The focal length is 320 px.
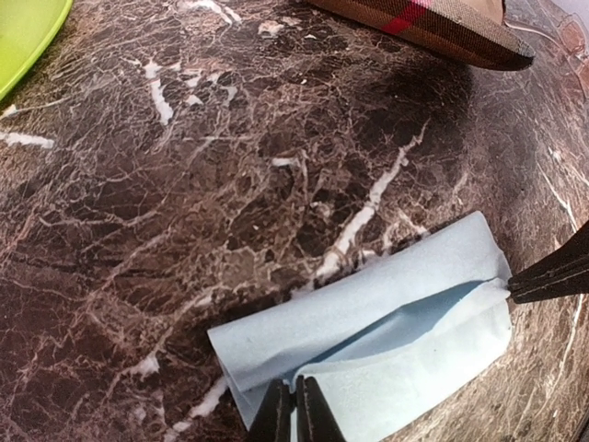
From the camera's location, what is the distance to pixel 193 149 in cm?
12.2

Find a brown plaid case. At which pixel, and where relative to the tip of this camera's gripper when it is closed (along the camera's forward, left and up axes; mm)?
(433, 24), offset (32, -71, 153)

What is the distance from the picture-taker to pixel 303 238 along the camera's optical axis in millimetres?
121

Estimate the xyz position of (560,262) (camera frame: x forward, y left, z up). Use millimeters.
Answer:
(93, -111, -16)

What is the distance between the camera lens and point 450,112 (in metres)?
0.158

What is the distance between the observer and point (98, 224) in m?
0.107

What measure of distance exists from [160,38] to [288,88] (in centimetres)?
7.3

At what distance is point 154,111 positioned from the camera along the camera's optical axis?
0.123 m

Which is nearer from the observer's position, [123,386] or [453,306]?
[123,386]

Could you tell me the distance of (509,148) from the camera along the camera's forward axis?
6.41 inches

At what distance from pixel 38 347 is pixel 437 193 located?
186mm

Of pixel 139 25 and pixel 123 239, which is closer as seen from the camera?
pixel 123 239

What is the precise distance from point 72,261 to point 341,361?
108mm

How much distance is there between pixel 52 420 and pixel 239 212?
115mm

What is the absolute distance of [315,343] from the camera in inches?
4.25

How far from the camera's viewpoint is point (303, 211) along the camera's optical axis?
0.407 feet

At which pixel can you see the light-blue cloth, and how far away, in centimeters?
[368,341], 11.1 centimeters

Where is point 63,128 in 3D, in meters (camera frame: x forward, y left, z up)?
(0.113, 0.099, 0.042)
